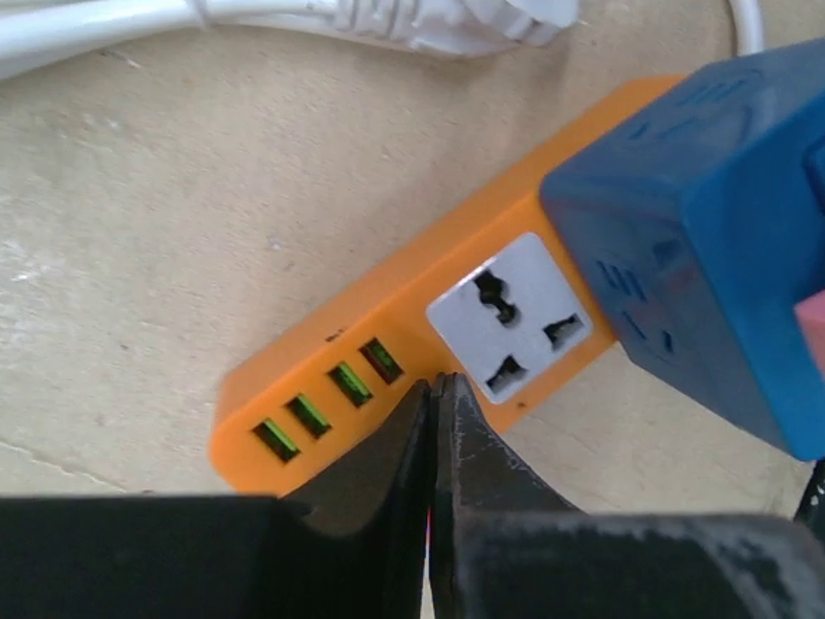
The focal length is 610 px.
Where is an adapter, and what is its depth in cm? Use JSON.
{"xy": [709, 207], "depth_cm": 8.8}
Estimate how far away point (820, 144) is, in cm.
8.6
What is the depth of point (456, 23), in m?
0.139
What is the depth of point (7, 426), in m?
0.155
